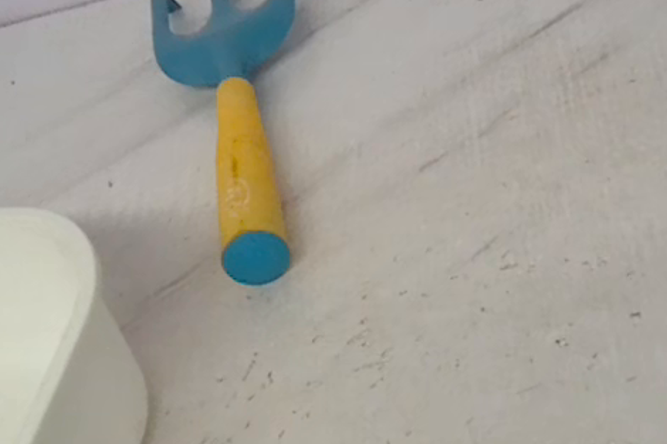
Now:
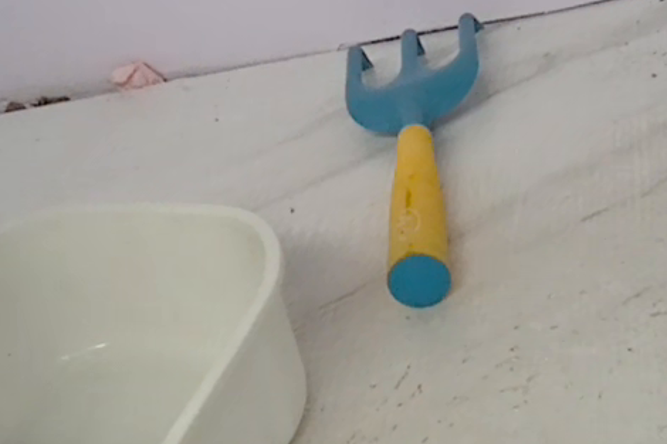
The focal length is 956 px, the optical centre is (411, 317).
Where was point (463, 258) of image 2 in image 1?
[300, 224]
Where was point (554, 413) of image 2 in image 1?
[412, 389]
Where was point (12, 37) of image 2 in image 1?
out of view
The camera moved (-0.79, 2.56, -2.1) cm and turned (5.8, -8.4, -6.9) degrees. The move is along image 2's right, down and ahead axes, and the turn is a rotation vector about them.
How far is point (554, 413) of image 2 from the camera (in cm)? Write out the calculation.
Match in image 1: (412, 389)
Lens distortion: small, but non-square pixels can throw off triangulation
Depth ≈ 33.1 cm
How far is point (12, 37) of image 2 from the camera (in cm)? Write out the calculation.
Match in image 1: out of view, so can't triangulate
Depth ≈ 62.0 cm
